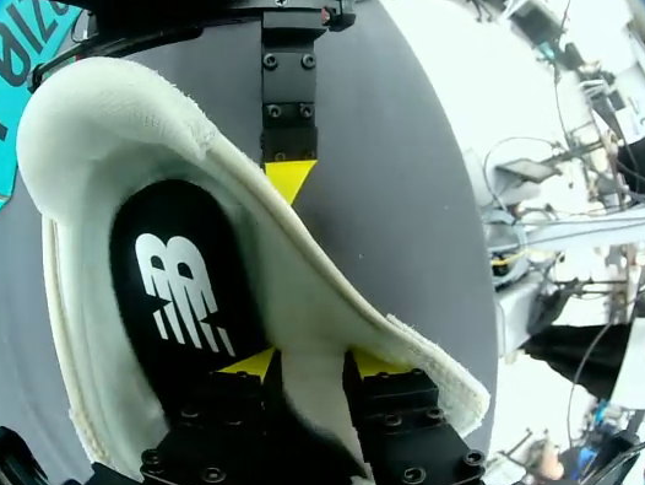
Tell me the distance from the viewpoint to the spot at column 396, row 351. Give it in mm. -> 89 mm
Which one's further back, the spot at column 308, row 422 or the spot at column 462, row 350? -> the spot at column 462, row 350
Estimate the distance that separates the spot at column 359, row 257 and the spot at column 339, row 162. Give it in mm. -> 59 mm
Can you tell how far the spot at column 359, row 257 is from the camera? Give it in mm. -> 151 mm
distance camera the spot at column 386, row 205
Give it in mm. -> 159 mm
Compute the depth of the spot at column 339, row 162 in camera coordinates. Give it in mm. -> 155 mm
